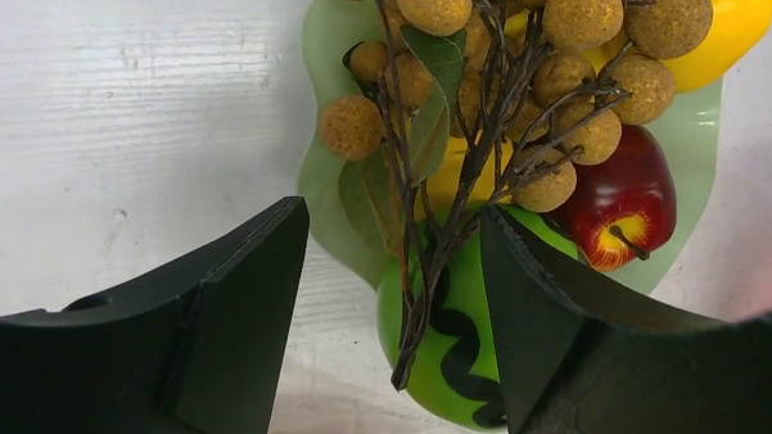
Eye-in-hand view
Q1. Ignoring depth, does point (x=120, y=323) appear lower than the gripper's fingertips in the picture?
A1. yes

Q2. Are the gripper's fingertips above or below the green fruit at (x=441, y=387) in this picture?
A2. above

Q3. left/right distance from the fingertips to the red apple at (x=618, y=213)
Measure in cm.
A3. 9.3 cm to the right

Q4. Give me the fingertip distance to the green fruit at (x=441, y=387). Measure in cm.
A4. 5.8 cm

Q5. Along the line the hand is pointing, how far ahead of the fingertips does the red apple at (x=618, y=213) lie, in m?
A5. 0.036 m

